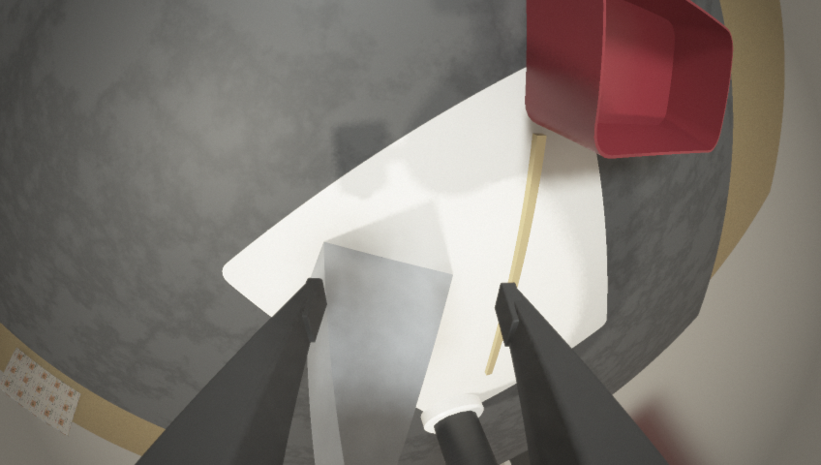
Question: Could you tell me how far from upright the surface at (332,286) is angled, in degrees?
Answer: 0

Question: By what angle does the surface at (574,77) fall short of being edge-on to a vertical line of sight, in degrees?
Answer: 0

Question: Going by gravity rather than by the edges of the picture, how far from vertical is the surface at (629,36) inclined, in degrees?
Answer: 90

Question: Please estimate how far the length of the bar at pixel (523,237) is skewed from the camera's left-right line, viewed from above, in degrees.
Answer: 88

